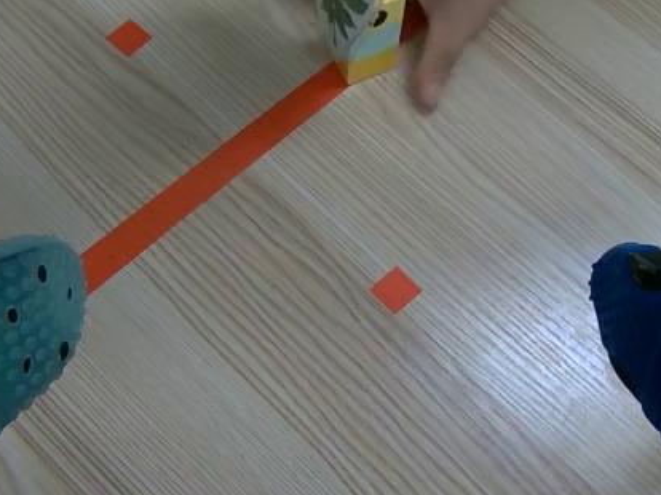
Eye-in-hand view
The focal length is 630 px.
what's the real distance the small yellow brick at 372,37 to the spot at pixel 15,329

29.0 cm

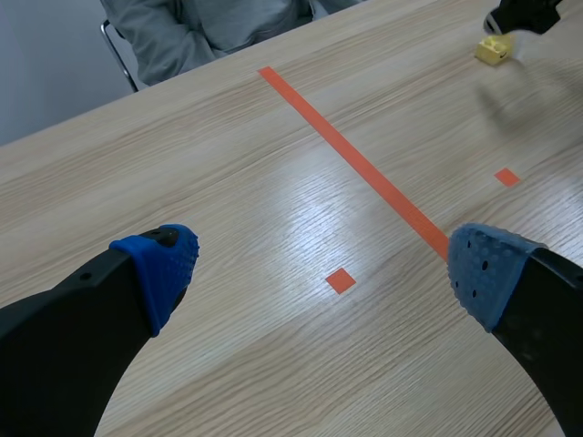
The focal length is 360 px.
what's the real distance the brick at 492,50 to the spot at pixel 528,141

15.4 cm

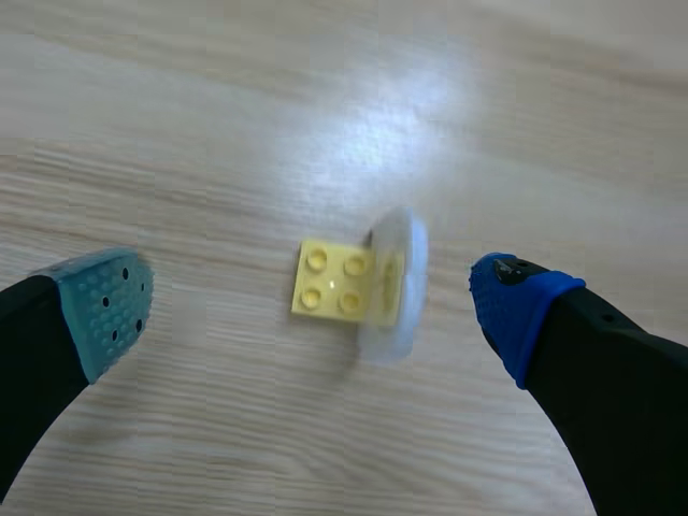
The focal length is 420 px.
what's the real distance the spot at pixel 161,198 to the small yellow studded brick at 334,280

8.9 cm

